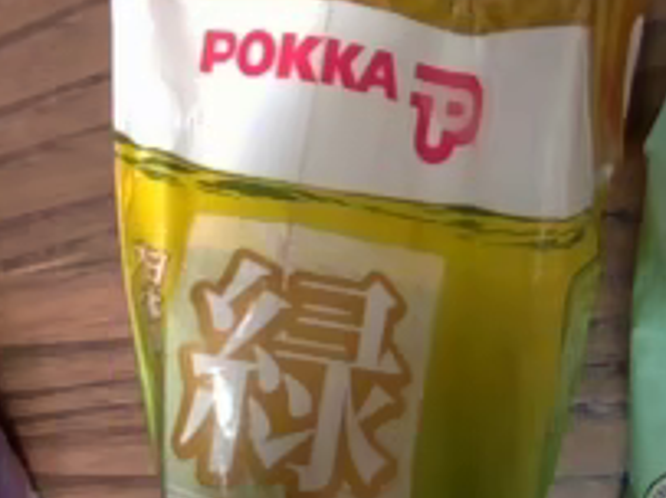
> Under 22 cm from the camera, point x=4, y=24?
yes
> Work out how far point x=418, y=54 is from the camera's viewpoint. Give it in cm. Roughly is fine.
9
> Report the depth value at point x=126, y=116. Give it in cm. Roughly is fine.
10
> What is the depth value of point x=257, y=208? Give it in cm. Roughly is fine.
9
